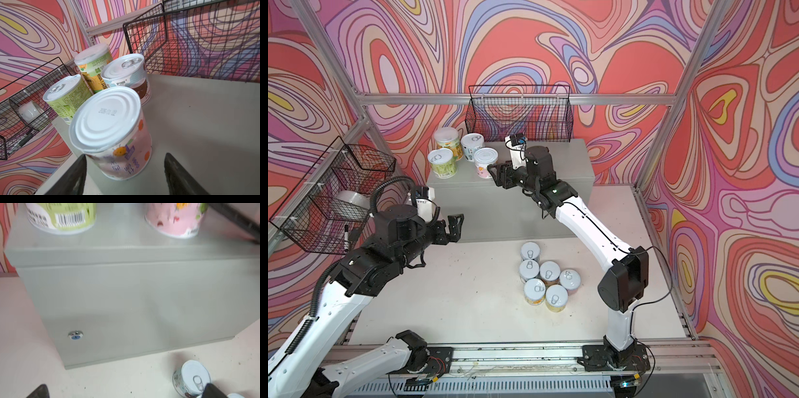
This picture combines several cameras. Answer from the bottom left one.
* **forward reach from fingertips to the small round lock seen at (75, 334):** 17.8cm.
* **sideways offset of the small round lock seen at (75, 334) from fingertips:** 8.8cm to the left.
